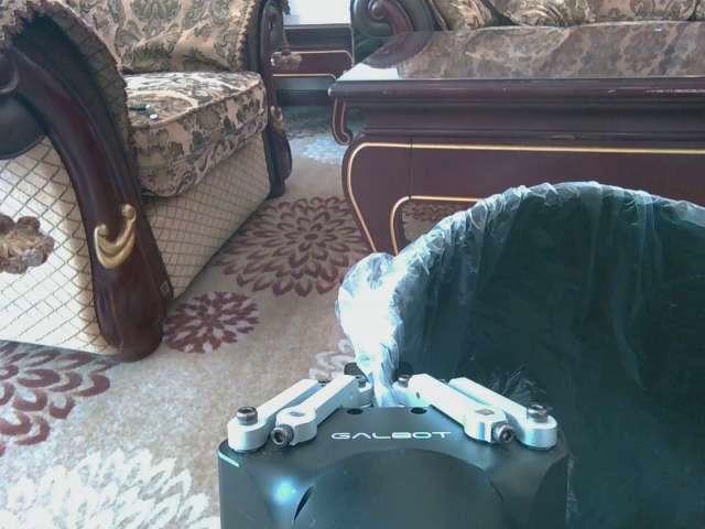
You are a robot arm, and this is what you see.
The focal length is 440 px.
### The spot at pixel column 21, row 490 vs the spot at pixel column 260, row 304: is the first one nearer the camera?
Yes

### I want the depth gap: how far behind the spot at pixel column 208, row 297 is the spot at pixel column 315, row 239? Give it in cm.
That's about 22.2 cm.

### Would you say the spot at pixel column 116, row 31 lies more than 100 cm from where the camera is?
Yes

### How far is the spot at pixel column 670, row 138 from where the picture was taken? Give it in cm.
That's 63.4 cm.

